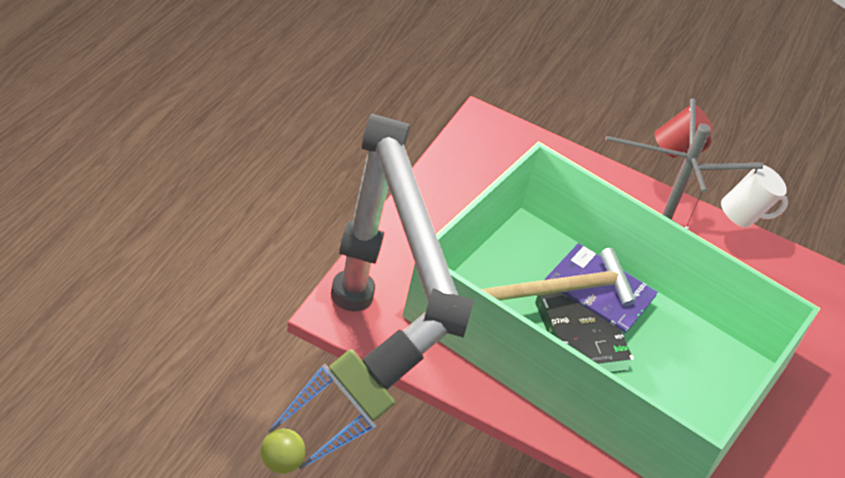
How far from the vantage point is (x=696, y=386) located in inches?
92.86

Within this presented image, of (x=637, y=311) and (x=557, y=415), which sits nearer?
(x=557, y=415)

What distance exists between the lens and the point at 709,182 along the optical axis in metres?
3.775

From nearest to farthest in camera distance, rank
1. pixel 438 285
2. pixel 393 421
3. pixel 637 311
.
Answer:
pixel 438 285
pixel 637 311
pixel 393 421

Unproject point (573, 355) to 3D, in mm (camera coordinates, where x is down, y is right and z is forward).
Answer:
(190, 247, 2146)

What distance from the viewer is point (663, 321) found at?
8.060 feet

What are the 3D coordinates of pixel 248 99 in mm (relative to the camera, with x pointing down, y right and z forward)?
(-396, -491, 3700)

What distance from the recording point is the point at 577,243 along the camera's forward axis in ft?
8.193

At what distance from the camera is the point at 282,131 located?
3.629 metres

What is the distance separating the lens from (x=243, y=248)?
3307 mm

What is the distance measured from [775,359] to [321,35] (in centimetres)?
199.0

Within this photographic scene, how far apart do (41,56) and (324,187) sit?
91.0cm

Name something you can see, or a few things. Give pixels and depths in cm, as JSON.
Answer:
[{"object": "mug", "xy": [681, 131], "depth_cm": 249.5}, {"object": "ball", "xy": [282, 451], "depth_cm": 192.7}]

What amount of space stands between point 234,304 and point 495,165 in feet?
2.755

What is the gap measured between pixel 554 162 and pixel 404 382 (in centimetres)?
53.2

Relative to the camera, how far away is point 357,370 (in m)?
1.948

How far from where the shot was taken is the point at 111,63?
3.710 metres

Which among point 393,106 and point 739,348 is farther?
point 393,106
